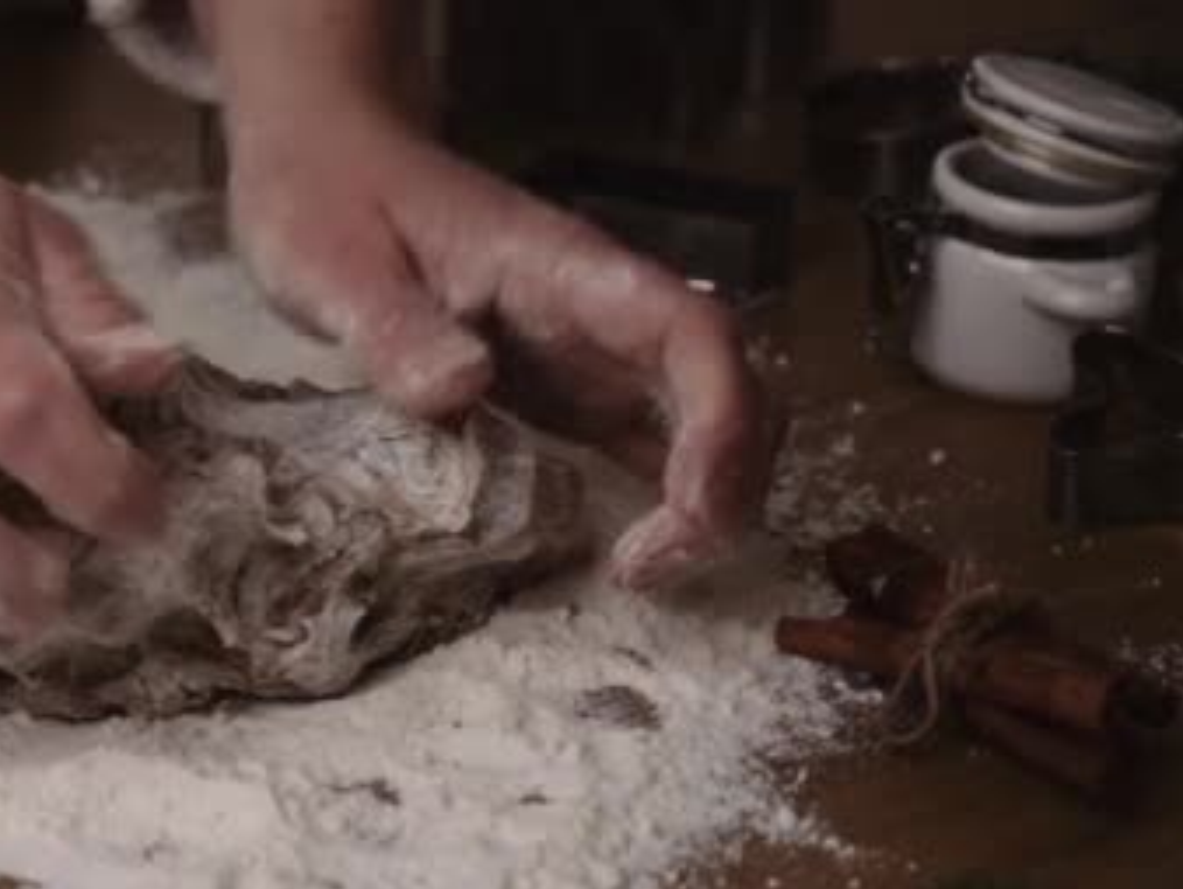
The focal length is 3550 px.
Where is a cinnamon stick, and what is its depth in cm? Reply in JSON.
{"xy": [978, 673], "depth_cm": 71.0}
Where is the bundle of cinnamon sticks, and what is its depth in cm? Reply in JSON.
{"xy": [992, 673], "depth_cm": 70.7}
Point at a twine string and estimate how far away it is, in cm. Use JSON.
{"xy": [950, 649], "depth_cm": 71.3}
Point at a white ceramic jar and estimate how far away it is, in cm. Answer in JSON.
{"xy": [1037, 229], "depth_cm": 83.8}
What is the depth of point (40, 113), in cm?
105.8
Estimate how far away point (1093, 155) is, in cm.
83.2
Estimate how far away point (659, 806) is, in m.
0.70
